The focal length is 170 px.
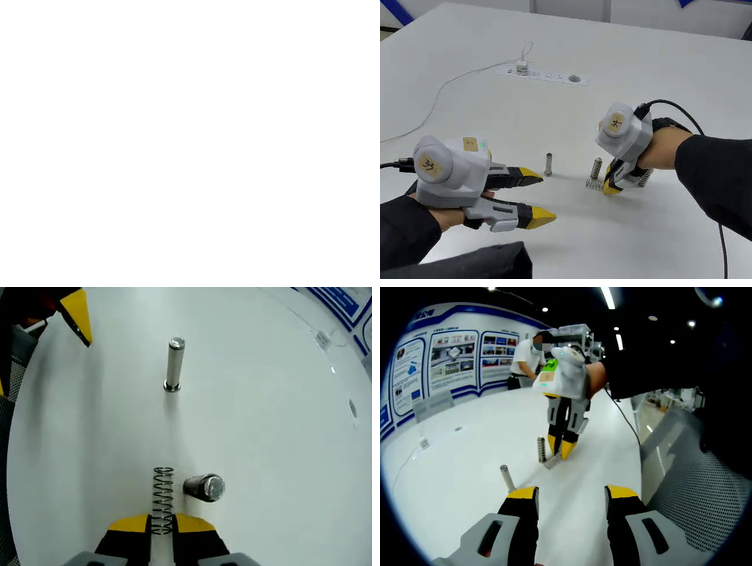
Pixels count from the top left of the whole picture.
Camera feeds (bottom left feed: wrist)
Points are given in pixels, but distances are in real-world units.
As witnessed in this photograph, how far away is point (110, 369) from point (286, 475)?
0.709 feet

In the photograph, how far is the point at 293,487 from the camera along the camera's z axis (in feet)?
0.475

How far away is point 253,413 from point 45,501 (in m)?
0.223

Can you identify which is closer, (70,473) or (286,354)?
(70,473)

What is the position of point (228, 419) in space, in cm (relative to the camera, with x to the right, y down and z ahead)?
(4.0, -0.7, 15.7)

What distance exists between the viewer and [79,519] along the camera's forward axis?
0.105 metres

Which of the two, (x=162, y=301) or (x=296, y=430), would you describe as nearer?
(x=296, y=430)

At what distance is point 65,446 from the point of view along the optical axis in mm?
124

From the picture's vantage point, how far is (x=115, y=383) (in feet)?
0.503

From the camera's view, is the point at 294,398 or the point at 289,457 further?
the point at 294,398

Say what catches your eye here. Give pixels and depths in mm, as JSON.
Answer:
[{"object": "loose spring", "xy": [162, 494], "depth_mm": 125}]

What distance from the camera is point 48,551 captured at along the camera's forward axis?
0.083m

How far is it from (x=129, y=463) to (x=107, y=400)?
0.213ft

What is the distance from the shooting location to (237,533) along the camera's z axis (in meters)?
0.122

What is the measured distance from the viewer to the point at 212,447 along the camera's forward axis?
0.145 m

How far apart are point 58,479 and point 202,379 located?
0.170 m

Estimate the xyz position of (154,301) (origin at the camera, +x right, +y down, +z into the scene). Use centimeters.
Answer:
(-4.4, -21.2, 21.9)

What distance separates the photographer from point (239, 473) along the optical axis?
0.141 m
